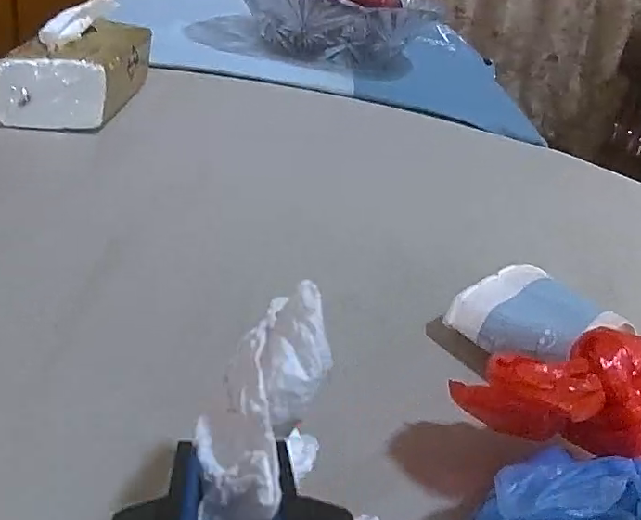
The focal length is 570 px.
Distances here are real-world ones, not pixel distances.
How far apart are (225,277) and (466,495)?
0.497 feet

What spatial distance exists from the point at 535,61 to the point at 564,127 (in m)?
0.283

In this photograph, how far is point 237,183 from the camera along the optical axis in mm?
352

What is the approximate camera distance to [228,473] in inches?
3.82

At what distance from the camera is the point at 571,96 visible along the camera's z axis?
206.3 cm

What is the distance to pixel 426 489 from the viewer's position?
0.200 m

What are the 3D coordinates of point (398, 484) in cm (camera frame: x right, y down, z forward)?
(3.1, 8.2, 20.0)

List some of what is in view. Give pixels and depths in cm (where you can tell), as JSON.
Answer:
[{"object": "crumpled white tissue", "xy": [265, 405], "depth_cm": 10.6}, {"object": "red bag", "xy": [591, 396], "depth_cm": 18.0}, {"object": "glass fruit bowl", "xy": [330, 2]}, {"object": "tissue box", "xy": [73, 75], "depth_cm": 35.5}]

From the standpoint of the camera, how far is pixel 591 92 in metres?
2.009

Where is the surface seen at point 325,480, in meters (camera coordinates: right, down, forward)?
(0.003, 0.079, 0.195)

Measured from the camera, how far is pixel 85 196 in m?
0.312

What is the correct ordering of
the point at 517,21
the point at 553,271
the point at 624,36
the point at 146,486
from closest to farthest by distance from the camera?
1. the point at 146,486
2. the point at 553,271
3. the point at 624,36
4. the point at 517,21

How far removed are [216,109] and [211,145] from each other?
0.069 metres

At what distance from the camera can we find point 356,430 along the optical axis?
0.217 m

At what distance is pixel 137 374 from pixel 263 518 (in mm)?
138

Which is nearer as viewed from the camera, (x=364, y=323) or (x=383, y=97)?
(x=364, y=323)

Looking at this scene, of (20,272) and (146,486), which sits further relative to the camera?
(20,272)

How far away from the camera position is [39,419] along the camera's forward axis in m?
0.187
